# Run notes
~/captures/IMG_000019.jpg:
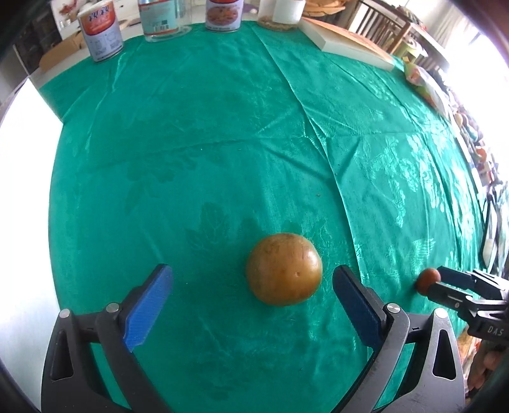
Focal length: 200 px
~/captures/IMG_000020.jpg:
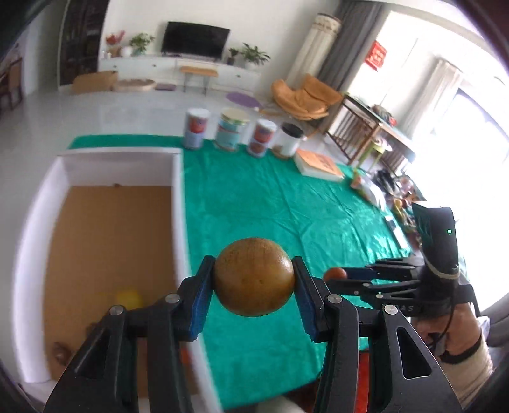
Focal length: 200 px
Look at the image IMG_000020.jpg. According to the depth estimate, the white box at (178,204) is 30.8cm from the camera.
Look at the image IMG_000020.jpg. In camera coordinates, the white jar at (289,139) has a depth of 63.9cm.
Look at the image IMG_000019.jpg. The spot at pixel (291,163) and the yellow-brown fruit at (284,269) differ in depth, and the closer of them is the yellow-brown fruit at (284,269).
